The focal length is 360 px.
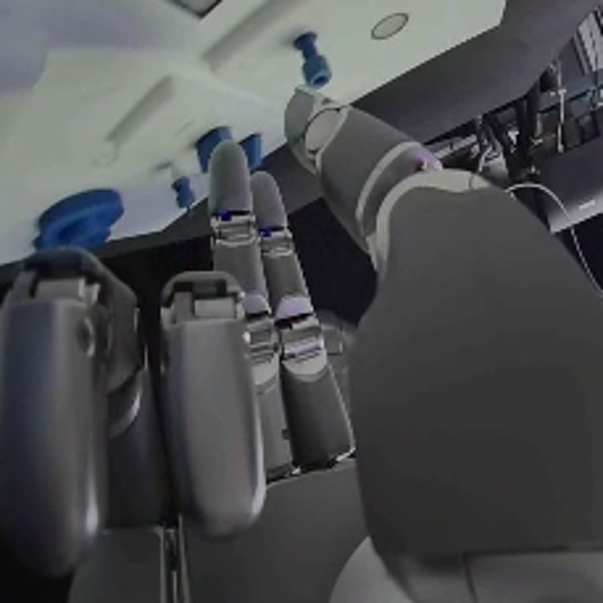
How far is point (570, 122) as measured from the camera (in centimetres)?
107.8

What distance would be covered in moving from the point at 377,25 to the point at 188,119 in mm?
111

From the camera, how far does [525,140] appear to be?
65.1 cm

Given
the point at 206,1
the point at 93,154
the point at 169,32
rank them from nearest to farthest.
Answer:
the point at 206,1
the point at 169,32
the point at 93,154

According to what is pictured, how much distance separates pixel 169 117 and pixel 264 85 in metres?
0.053

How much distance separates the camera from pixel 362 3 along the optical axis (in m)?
0.137

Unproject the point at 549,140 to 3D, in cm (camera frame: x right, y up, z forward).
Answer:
(98.5, 51.1, 112.9)

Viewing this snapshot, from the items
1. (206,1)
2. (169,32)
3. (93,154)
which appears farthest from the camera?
(93,154)

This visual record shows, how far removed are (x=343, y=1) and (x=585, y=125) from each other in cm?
155.2

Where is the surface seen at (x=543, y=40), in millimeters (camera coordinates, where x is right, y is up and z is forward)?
(260, 229, 283)

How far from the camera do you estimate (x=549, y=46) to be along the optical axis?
303 mm

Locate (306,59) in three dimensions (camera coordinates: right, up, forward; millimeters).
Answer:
(0, 89, 148)

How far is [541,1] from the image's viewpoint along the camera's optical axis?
0.194 metres

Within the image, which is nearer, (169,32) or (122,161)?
(169,32)

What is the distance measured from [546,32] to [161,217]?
0.431m

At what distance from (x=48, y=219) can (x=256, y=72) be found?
15.8 cm

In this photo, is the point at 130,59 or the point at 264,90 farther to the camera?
the point at 264,90

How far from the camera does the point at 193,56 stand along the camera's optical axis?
0.459 ft

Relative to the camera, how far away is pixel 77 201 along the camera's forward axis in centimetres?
20.6

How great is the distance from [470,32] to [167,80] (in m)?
0.221

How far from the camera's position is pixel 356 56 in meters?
0.189

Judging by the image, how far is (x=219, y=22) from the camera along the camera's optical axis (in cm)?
12.6
